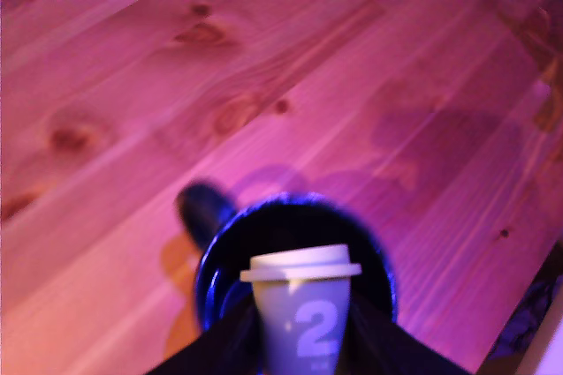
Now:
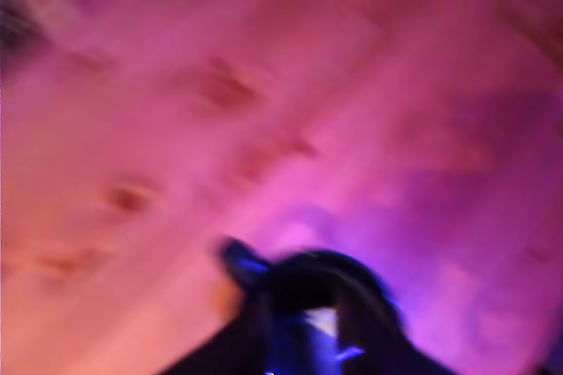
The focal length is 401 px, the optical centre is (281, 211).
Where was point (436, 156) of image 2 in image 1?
[416, 132]
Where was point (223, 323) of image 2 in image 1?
[183, 290]
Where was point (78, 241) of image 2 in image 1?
[12, 187]
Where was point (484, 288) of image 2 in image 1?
[458, 267]
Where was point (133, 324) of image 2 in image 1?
[75, 286]
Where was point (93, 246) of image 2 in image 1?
[30, 194]
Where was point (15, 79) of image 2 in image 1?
out of view
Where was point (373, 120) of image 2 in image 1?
[355, 88]
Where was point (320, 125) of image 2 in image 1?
[300, 87]
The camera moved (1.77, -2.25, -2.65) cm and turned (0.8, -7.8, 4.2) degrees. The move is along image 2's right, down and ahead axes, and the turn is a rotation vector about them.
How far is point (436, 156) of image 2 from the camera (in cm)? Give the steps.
In image 1: (416, 132)
Lens distortion: small
Without the rotation = (416, 132) rotated by (-0.8, 7.8, -4.2) degrees = (473, 121)
Parallax in x = 473 − 436 = 37 px
Pixels from centre = 473 − 281 = 192 px
Depth = (focal length × move right − pixels from centre × move ahead) ÷ parallax = (401 × 1.77 − 192 × (-2.65)) ÷ 37 = (709.77 − (-508.8)) ÷ 37 = 1218.57 ÷ 37 = 32.9 cm
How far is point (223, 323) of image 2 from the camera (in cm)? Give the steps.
In image 1: (183, 290)
Lens distortion: small
Without the rotation = (183, 290) rotated by (-0.8, 7.8, -4.2) degrees = (245, 299)
Parallax in y = 299 − 323 = -24 px
Pixels from centre = 299 − 211 = 88 px
Depth = (focal length × move down − pixels from centre × move ahead) ÷ parallax = (401 × (-2.25) − 88 × (-2.65)) ÷ (-24) = (-902.25 − (-233.2)) ÷ (-24) = -669.05 ÷ (-24) = 27.9 cm
